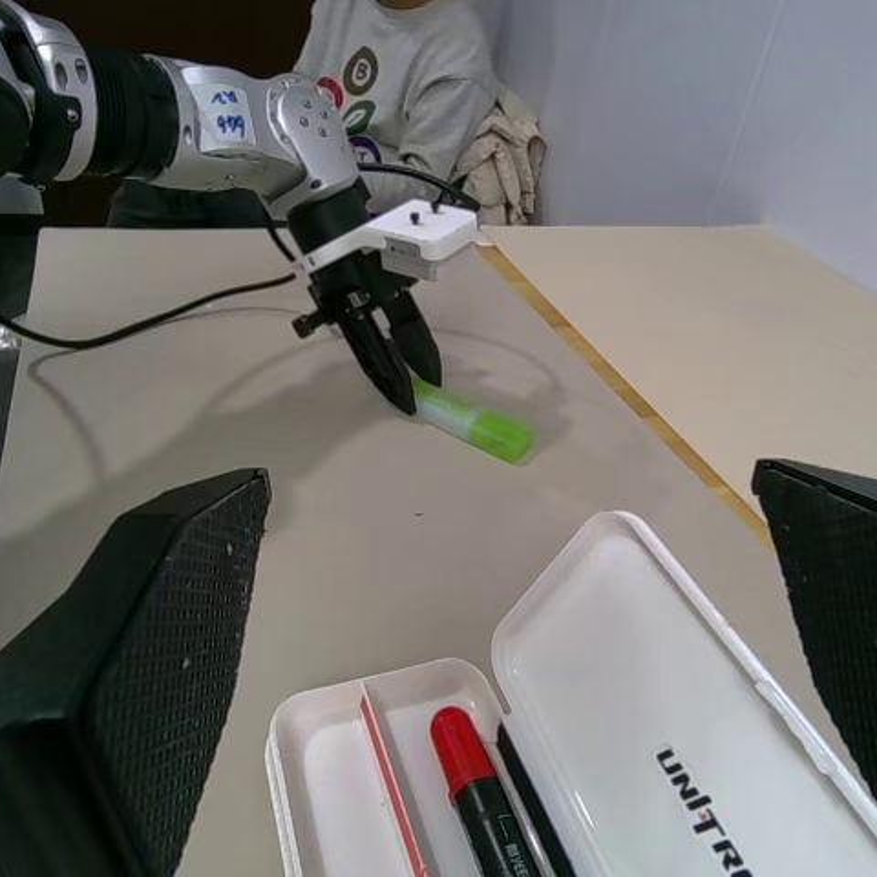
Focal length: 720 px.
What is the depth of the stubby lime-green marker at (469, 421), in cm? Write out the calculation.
Physical span ≈ 8.0 cm
Endpoints: (416, 395), (529, 450)
Apparent span = √((529 - 416)² + (450 - 395)²) = 126 px
Depth = focal length × physical span / apparent span = 720 × 8.0 / 126 = 45.7 cm
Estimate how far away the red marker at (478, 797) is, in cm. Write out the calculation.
Physical span ≈ 1.7 cm
Endpoints: (457, 807), (501, 788)
Apparent span = √((501 - 457)² + (807 - 788)²) = 48 px
Depth = focal length × physical span / apparent span = 720 × 1.7 / 48 = 25.5 cm
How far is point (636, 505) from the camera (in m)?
0.416
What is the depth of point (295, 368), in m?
0.475
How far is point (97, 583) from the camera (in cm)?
6.7
